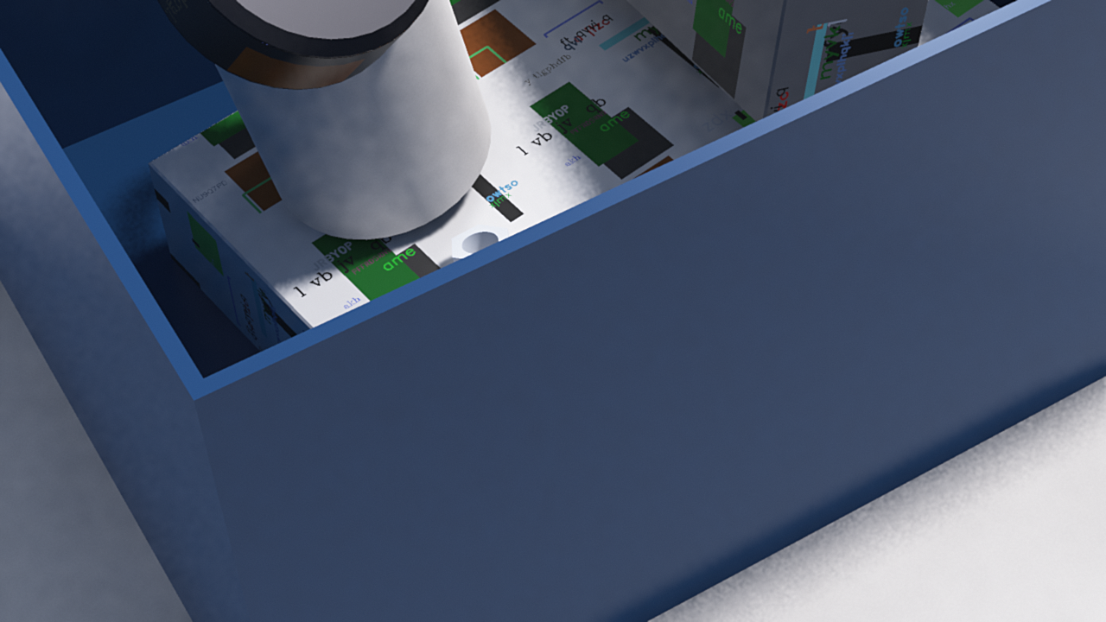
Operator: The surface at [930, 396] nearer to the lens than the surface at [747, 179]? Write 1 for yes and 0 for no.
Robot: 0
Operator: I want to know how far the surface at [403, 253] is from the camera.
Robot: 76.3 cm
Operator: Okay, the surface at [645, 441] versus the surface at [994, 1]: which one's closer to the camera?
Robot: the surface at [645, 441]
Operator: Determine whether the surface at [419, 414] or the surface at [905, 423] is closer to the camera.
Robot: the surface at [419, 414]
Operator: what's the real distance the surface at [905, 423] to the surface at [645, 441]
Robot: 12.2 cm
